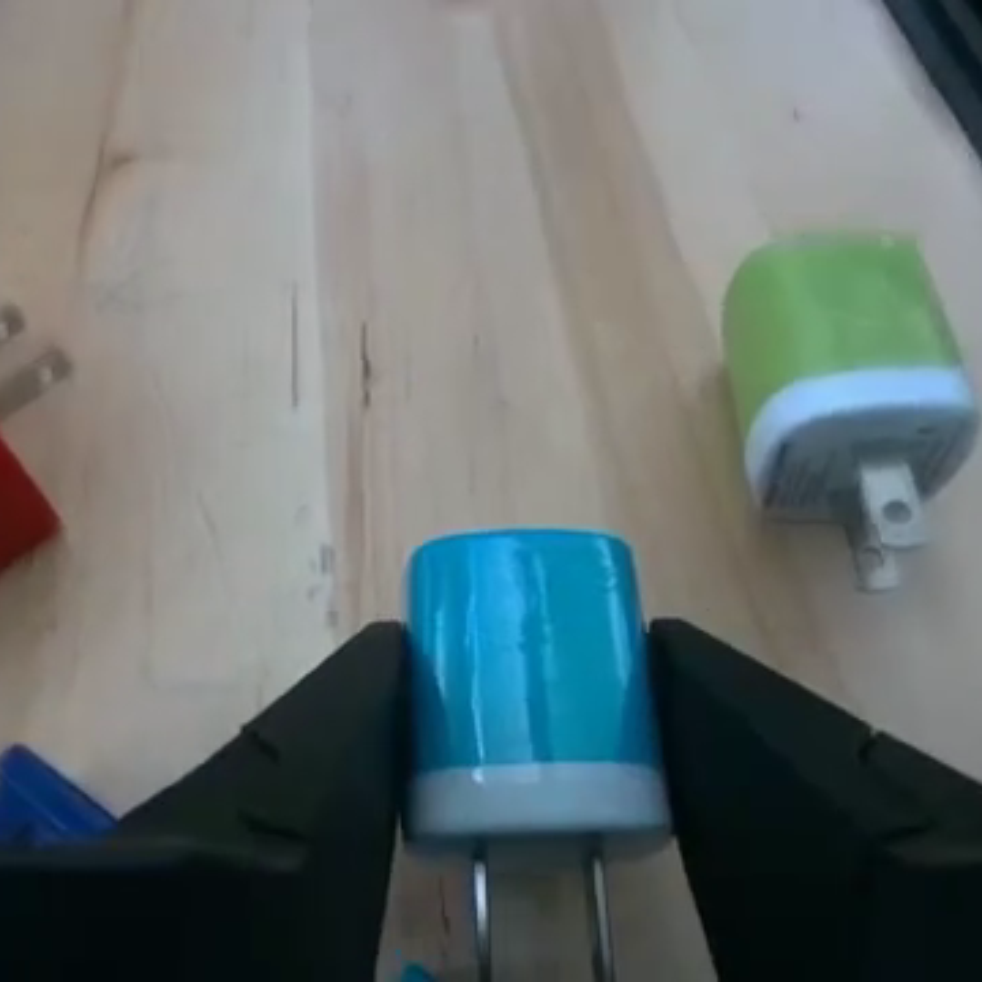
1. Compared with the green charger plug, which side edge of the frame is the blue plug block seen at (28, 808) closer to, right or left?
left
2. Which way should the camera pan to push the green charger plug further from the centre of the view, left or right?
left
3. If this picture were rotated 90 degrees clockwise, which of the blue plug block seen at (28, 808) or the green charger plug would be further left?
the blue plug block
4. With x growing to the right, is centre_x minus the blue plug block seen at (28, 808)'s x greater than zero?
yes
